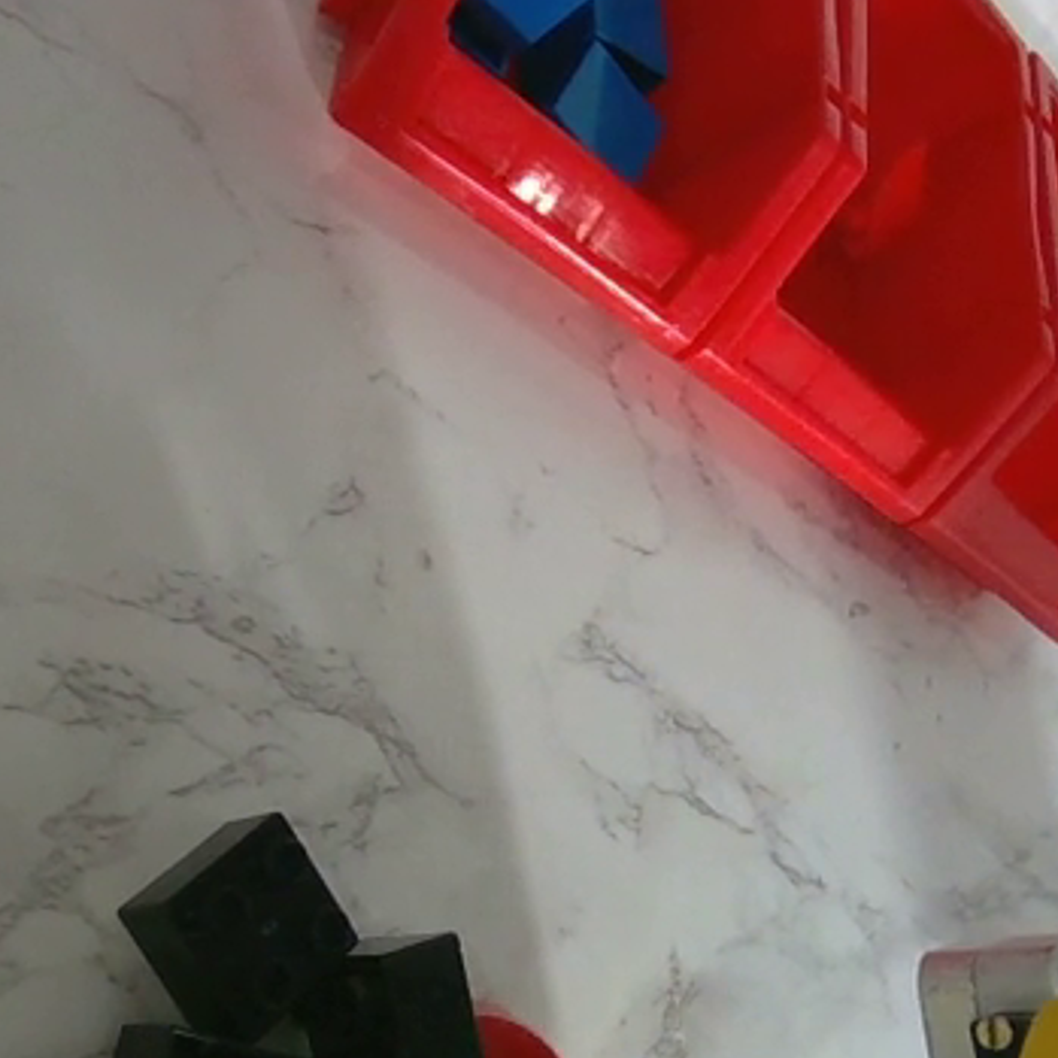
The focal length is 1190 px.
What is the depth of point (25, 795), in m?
0.218
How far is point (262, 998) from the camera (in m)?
0.215
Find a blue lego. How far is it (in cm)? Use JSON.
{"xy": [604, 110], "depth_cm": 32.3}
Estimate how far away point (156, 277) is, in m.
0.261
